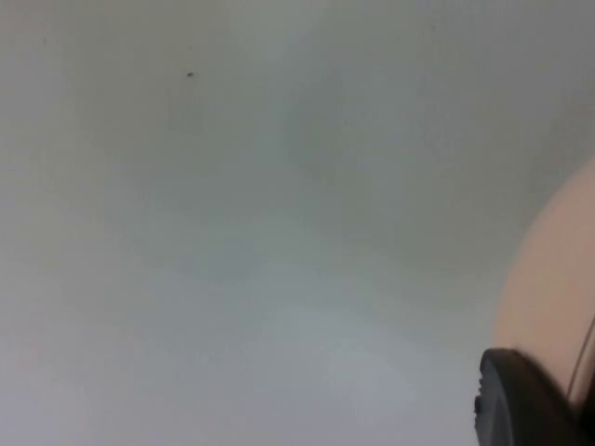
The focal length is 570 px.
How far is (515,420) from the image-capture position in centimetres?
8.9

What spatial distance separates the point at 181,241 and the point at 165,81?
68 millimetres

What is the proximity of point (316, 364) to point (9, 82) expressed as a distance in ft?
0.579

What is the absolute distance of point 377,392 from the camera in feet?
0.872

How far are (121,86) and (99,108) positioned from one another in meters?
0.013

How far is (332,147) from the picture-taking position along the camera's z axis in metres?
0.249

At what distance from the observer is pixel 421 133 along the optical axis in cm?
25.0

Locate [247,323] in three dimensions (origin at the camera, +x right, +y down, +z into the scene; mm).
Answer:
(-24, 41, 256)

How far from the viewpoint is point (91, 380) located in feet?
0.826

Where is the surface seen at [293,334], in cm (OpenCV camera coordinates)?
(-0.4, 4.6, 25.8)

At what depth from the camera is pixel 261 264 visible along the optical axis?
253 millimetres

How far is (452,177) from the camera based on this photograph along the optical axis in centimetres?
25.5

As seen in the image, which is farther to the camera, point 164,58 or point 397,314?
point 397,314

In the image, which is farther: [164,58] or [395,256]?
[395,256]

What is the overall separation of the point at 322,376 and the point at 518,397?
17.4 cm

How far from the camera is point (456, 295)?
264 mm

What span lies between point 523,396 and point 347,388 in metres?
0.176

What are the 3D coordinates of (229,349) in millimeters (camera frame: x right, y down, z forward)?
(-32, 52, 256)

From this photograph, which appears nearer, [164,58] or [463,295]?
[164,58]

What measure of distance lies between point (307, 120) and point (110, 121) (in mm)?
83

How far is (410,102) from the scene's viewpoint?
24.8 centimetres
